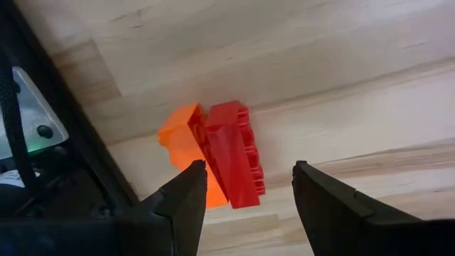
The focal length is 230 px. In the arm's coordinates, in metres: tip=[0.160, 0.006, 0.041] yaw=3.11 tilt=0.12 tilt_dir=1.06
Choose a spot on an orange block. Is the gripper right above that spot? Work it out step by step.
Orange block: pixel (182, 136)
Where the gripper would land: (249, 147)
Gap right in the picture ≈ -0.038 m
Gap up in the picture ≈ 0.005 m
Picture right, in the arm's axes = (cos(yaw), sin(yaw)) = (cos(3.11), sin(3.11)) = (-1.000, 0.032)
Picture up, in the arm's axes = (-sin(yaw), cos(yaw)) = (-0.032, -1.000)
Move = gap right × picture right + gap up × picture up = -0.038 × (-1.000, 0.032) + 0.005 × (-0.032, -1.000) = (0.038, -0.006) m
Goal = tip + move = (0.160, 0.006) + (0.038, -0.006) = (0.198, 0.000) m
Length of the move = √(0.038² + (-0.006)²) = 0.038 m
Lined up (within 0.02 m)? 0.038 ≥ 0.02, so no
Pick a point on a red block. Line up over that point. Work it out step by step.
Red block: pixel (228, 128)
Where the gripper would land: (249, 147)
Gap right in the picture ≈ -0.011 m
Gap up in the picture ≈ 0.013 m
Picture right, in the arm's axes = (cos(yaw), sin(yaw)) = (cos(3.11), sin(3.11)) = (-1.000, 0.032)
Picture up, in the arm's axes = (-sin(yaw), cos(yaw)) = (-0.032, -1.000)
Move = gap right × picture right + gap up × picture up = -0.011 × (-1.000, 0.032) + 0.013 × (-0.032, -1.000) = (0.011, -0.013) m
Goal = tip + move = (0.160, 0.006) + (0.011, -0.013) = (0.171, -0.007) m
Length of the move = √(0.011² + (-0.013)²) = 0.017 m
Lined up before the move (within 0.02 m)? 0.017 < 0.02, so yes
